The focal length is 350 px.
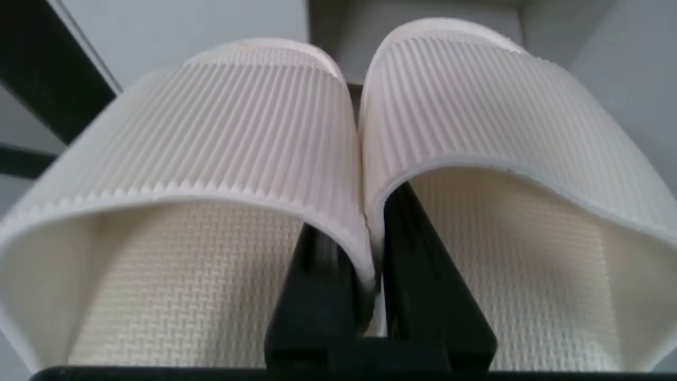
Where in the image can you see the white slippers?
(360, 159)

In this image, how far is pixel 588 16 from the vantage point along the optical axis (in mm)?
480

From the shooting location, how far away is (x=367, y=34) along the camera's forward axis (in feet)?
1.564
